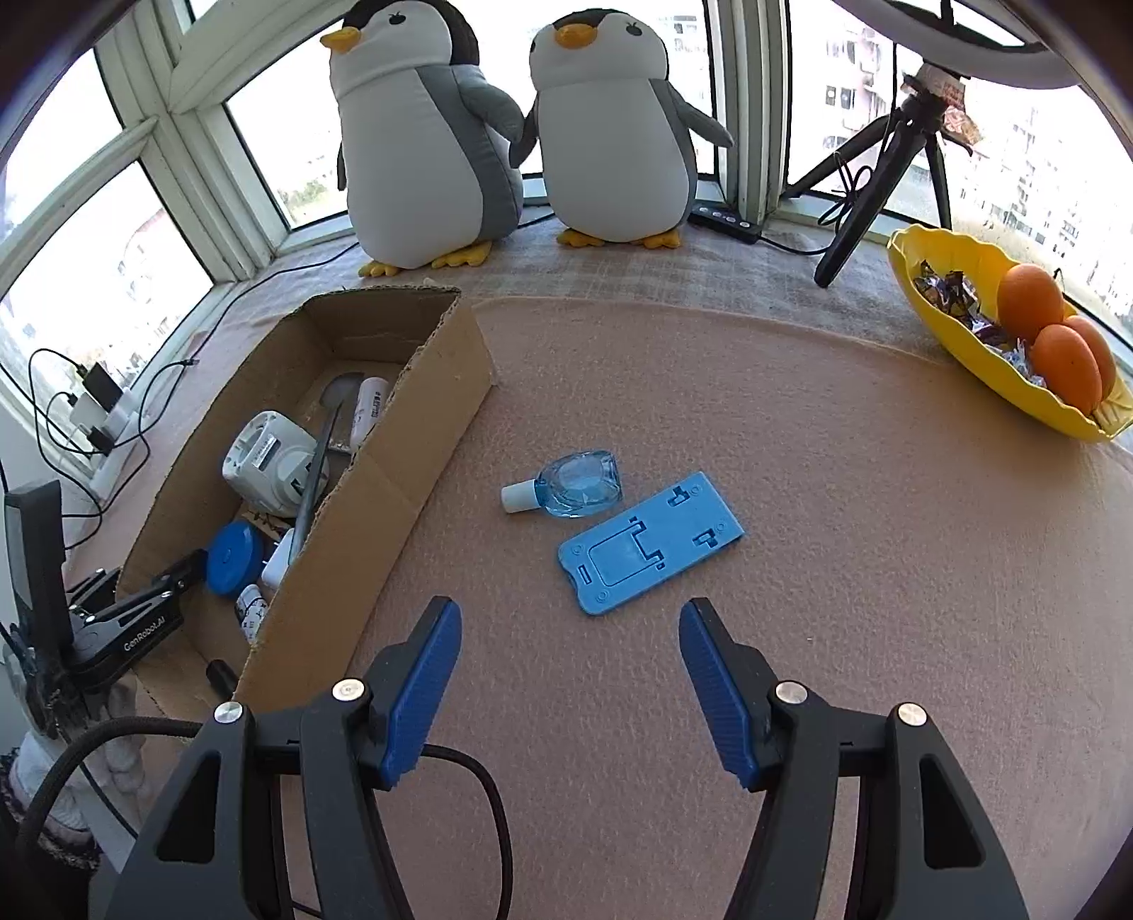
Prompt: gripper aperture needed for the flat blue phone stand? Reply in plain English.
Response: Approximately 3.6 centimetres.

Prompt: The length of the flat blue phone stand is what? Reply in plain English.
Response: Best guess, 7.6 centimetres.

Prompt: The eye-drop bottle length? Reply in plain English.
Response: I'd say 5.6 centimetres.

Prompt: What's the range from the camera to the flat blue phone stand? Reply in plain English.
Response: Roughly 18.5 centimetres.

